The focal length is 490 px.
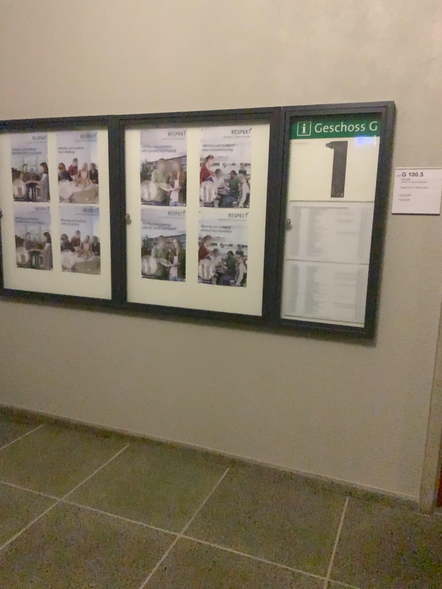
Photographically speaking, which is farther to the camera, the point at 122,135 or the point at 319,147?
the point at 122,135

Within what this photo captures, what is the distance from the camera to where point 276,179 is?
2.53m

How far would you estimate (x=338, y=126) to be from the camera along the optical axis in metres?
2.40

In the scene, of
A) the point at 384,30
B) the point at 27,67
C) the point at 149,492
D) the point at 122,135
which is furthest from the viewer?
the point at 27,67

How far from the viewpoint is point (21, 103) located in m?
3.12

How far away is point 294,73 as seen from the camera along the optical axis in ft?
8.02

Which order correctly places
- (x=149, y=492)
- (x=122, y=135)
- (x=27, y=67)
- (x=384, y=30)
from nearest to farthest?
(x=384, y=30), (x=149, y=492), (x=122, y=135), (x=27, y=67)

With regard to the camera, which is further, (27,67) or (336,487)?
(27,67)

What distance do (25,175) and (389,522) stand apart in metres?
2.90

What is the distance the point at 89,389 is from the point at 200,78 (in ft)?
6.65

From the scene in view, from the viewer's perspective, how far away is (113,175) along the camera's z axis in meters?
2.88

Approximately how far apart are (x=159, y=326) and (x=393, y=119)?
1694mm

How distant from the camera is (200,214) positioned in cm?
275

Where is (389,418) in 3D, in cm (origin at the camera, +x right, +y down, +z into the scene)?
(87, 67, 252)

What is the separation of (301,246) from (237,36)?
3.69ft

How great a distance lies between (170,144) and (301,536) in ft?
6.92

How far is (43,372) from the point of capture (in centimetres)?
336

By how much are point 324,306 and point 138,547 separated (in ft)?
4.73

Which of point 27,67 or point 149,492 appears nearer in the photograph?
point 149,492

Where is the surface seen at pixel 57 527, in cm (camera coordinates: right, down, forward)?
(-76, 111, 229)

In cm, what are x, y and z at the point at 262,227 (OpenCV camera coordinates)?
(23, -32, 263)

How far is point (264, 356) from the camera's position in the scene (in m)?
2.74

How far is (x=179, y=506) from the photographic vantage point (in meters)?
2.46
